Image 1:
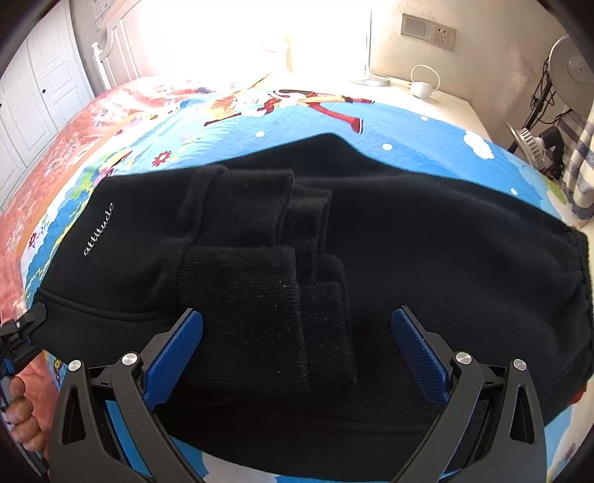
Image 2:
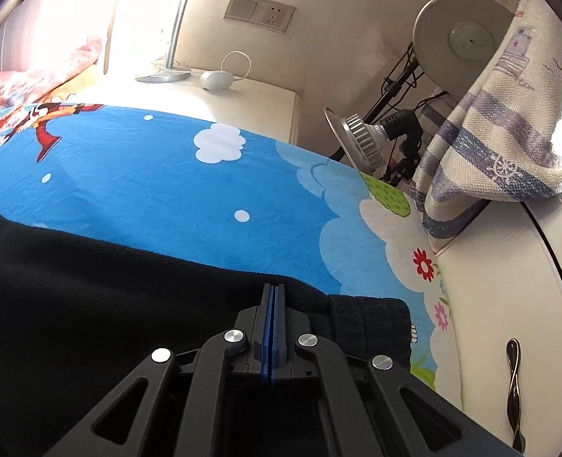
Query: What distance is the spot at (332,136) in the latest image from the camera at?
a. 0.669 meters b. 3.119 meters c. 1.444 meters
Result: a
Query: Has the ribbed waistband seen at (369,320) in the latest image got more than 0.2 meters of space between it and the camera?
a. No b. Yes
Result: a
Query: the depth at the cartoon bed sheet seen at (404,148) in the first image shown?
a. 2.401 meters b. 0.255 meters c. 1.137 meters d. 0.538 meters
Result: b
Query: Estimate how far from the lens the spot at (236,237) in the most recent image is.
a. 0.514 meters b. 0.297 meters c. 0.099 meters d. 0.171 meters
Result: d
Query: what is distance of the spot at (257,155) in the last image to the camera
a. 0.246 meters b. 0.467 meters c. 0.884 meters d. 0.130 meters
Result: a
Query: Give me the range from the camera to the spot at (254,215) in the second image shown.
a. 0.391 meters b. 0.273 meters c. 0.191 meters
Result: c
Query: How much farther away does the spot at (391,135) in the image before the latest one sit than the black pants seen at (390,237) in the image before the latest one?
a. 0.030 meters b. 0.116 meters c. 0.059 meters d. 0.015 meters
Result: b
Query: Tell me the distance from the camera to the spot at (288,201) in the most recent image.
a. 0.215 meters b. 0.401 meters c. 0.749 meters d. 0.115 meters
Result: a
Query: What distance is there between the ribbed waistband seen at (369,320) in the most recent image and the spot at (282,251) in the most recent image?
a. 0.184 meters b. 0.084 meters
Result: b
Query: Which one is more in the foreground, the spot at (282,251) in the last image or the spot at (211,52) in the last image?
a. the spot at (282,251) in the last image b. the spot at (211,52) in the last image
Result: a
